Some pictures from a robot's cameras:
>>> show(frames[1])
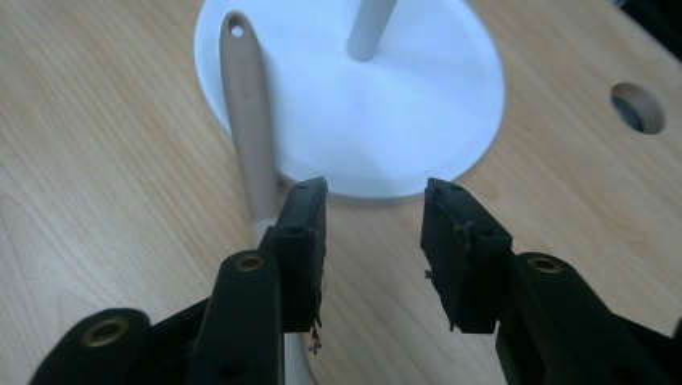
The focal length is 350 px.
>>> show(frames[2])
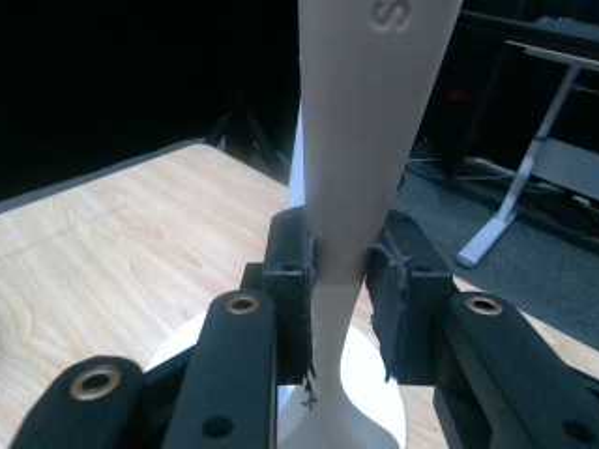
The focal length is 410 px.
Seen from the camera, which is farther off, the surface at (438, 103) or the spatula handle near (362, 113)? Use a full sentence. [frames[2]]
Of the surface at (438, 103) and the spatula handle near (362, 113), the one farther from the camera is the surface at (438, 103).
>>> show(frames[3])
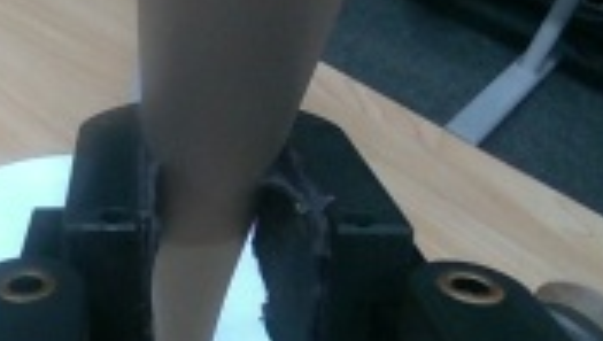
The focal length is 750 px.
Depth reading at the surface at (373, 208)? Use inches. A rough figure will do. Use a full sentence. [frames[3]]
The surface at (373, 208) lies at roughly 3 in from the camera.
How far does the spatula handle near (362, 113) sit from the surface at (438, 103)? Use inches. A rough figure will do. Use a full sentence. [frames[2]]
The distance from the surface at (438, 103) to the spatula handle near (362, 113) is 76 in.
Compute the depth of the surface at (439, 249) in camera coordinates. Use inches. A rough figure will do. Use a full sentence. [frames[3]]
Relative to the camera, the surface at (439, 249) sits at a depth of 16 in.
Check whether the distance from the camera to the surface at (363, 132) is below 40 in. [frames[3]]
Yes.
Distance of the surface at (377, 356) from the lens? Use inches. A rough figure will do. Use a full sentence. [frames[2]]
Along the camera's viewing axis, the surface at (377, 356) is 14 in out.
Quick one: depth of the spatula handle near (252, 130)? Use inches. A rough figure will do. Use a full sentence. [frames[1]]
Along the camera's viewing axis, the spatula handle near (252, 130) is 7 in out.
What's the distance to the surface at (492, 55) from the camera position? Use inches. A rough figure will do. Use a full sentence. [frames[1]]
Along the camera's viewing axis, the surface at (492, 55) is 10 in out.
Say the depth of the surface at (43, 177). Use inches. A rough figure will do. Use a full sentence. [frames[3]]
The range from the camera to the surface at (43, 177) is 14 in.
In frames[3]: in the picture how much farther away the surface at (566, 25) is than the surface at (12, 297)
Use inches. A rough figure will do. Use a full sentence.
The range offset of the surface at (566, 25) beyond the surface at (12, 297) is 62 in.
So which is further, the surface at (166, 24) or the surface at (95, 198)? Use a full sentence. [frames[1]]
Of the surface at (166, 24) and the surface at (95, 198), the more distant from the viewpoint is the surface at (166, 24).
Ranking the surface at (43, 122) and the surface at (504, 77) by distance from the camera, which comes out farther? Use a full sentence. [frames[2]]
Seen from the camera, of the surface at (43, 122) and the surface at (504, 77) the further one is the surface at (504, 77).
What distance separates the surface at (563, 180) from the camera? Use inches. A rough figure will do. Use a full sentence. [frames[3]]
The camera sees the surface at (563, 180) at a depth of 58 in.
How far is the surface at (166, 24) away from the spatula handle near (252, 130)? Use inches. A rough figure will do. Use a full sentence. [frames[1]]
Going straight from the surface at (166, 24) to the spatula handle near (252, 130) covers 4 in.
